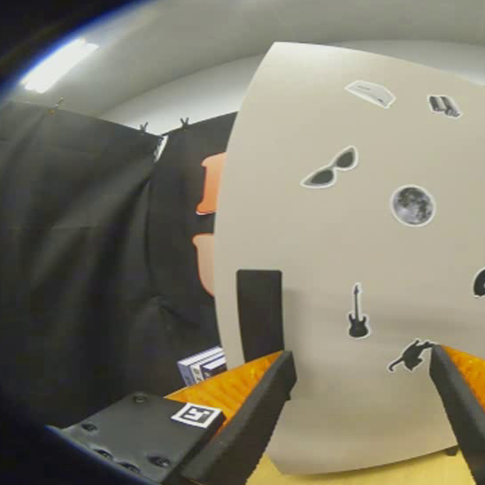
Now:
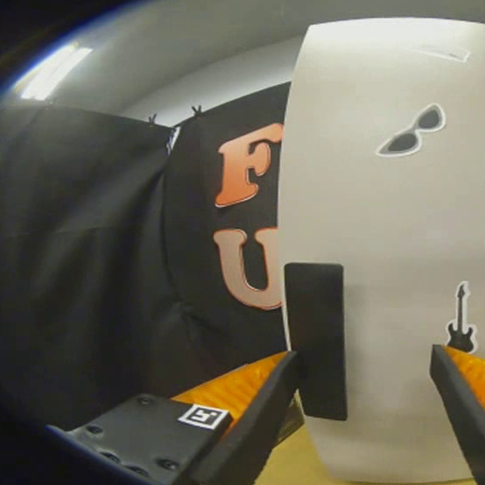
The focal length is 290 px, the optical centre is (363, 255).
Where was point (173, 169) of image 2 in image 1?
[159, 176]
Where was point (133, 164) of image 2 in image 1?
[124, 167]
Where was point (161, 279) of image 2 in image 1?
[142, 276]
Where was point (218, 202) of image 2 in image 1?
[198, 210]
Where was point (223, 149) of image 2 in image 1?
[206, 162]
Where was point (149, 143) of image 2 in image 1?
[139, 150]
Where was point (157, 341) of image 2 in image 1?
[136, 333]
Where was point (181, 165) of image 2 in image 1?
[166, 173]
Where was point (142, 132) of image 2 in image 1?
[133, 139]
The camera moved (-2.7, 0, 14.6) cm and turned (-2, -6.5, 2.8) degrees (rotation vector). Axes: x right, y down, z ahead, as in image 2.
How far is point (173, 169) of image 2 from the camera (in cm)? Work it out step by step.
Same point in image 1: (159, 176)
Lens distortion: too large to triangulate
Estimated depth ~ 105.1 cm
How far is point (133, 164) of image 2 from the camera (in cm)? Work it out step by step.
Same point in image 1: (124, 167)
Lens distortion: too large to triangulate
Estimated depth ~ 87.8 cm
